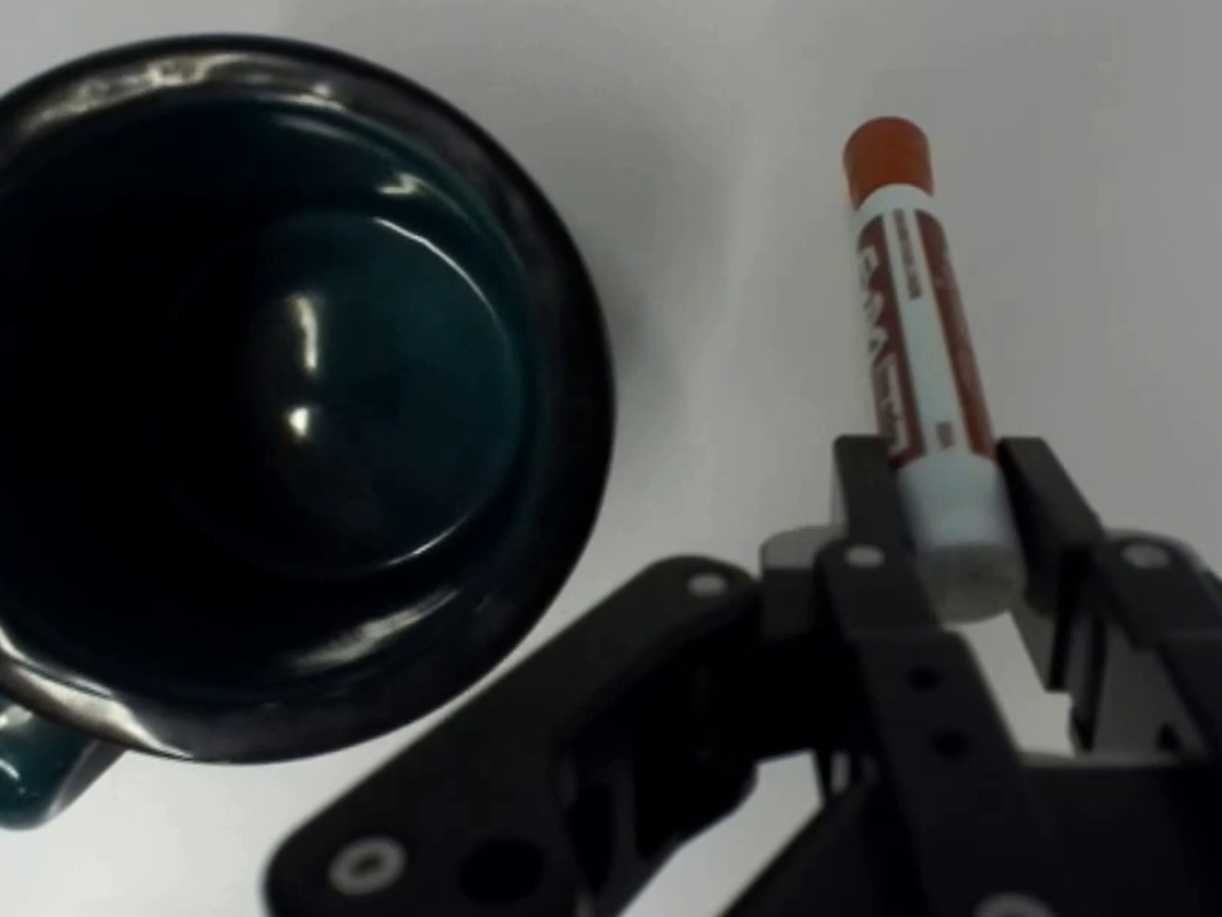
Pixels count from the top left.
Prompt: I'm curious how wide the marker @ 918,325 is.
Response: about 1.7 centimetres

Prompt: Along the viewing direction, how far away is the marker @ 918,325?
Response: about 18.0 centimetres

